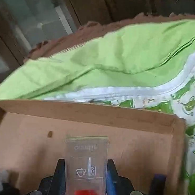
**Question:** What's the distance between the spot at (98, 93) and the red insert at pixel (86, 191)? (Unit: inches) Tell me briefly.
**Answer:** About 4.9 in, straight-line.

**Question:** How far is the dark stick at pixel (158, 186) from where the picture was taken? (Unit: inches) Answer in a sentence.
**Answer:** The dark stick at pixel (158, 186) sits about 5.1 in away.

**Question:** The red insert at pixel (86, 191) or the spot at (98, 93): which one is farther away from the camera? Answer in a sentence.
**Answer:** The spot at (98, 93) is the more distant one.

**Question:** Guess how far the spot at (103, 108) is from the lens. (Unit: inches) Answer in a sentence.
**Answer:** I'd estimate 6.9 in.

**Question:** Could you work out the distance between the spot at (161, 105) and the dark stick at pixel (158, 186)? (Unit: inches) Tell me briefly.
**Answer:** Estimated: 3.8 in.

